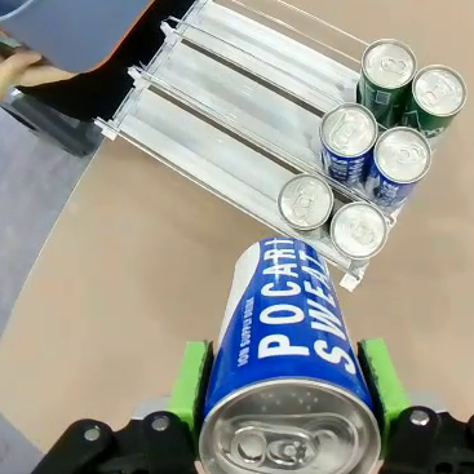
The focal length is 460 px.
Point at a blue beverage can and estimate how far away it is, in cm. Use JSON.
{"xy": [348, 127], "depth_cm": 40.8}
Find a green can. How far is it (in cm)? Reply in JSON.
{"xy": [388, 60], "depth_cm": 41.2}
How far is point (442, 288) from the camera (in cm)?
51.7
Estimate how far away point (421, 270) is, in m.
0.523
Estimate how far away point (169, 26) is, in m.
0.571
